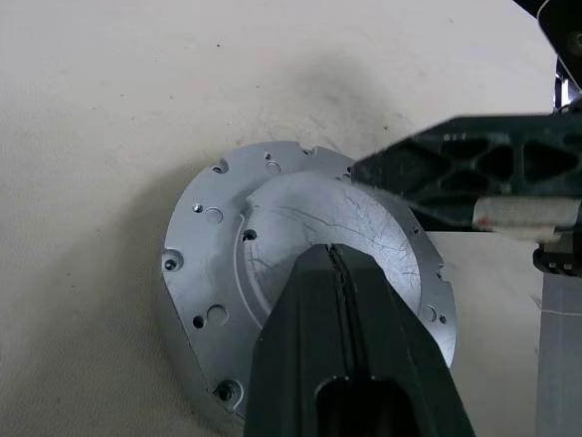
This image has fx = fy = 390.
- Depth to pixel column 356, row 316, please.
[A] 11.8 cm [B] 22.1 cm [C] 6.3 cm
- C
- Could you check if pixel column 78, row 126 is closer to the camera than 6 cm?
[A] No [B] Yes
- A
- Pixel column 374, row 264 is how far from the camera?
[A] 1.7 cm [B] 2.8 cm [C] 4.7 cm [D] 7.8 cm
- D
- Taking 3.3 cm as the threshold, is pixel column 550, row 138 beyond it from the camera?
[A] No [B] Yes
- B
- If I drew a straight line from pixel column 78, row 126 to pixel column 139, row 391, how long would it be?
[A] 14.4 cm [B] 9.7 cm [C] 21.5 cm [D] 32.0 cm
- B
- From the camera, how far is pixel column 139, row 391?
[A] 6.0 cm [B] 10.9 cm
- B
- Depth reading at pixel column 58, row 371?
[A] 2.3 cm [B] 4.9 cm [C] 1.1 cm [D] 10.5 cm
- D
